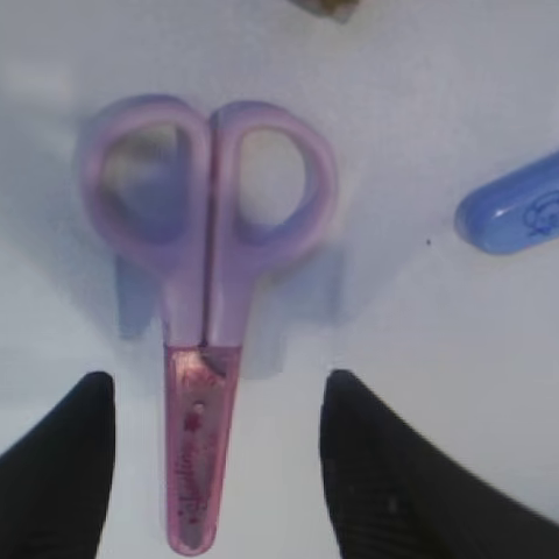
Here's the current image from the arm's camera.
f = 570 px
My fingers vs the pink scissors seen at (x=205, y=315): how far apart, left to right in mm? -> 3 mm left.
I'd like the distance from the camera to the pink scissors seen at (x=205, y=315). (in mm) -> 133 mm.
How far up or down in the gripper frame must the TCP shift to be aligned with the pink scissors seen at (x=205, y=315) in mm? -> 16 mm up.
